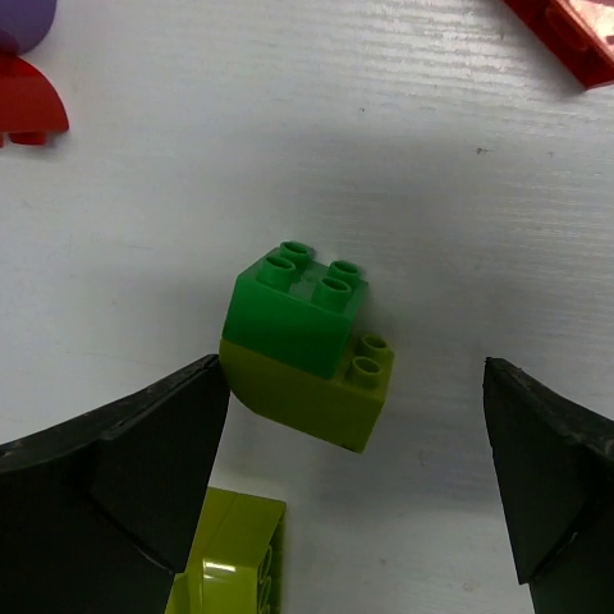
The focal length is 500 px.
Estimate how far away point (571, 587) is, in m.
0.083
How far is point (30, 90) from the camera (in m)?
0.140
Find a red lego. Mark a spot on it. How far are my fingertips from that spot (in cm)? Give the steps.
Where the fingertips would meet: pixel (353, 368), depth ≈ 14.9 cm
Red lego: pixel (15, 102), depth ≈ 13.4 cm
Ahead = object depth − fingertip depth = 13.4 − 14.9 = -1.5 cm
Right of the fingertips ≈ -9.1 cm
Down from the fingertips ≈ -7.3 cm
Straight-line distance = √(ahead² + right² + down²) = √((-1.5)² + (-9.1)² + (-7.3)²) = 11.8 cm
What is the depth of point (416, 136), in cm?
14.0
